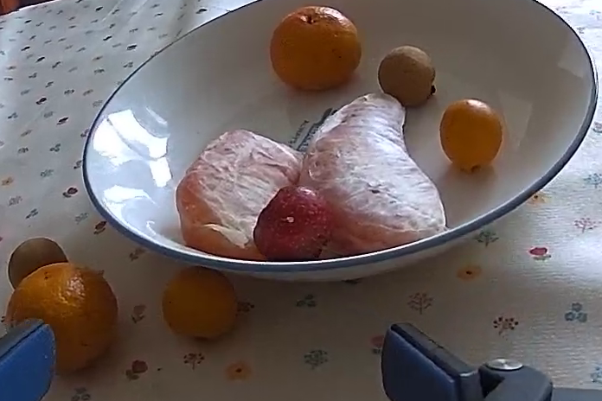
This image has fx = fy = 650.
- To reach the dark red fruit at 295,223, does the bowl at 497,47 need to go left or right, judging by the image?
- Left
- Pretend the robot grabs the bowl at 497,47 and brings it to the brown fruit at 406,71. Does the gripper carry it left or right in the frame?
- Left
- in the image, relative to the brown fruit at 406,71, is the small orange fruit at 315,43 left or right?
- Left
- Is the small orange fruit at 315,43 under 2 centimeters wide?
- No
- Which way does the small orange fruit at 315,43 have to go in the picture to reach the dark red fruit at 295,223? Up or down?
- Down
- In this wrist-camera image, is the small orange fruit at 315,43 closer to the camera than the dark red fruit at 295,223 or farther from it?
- Farther
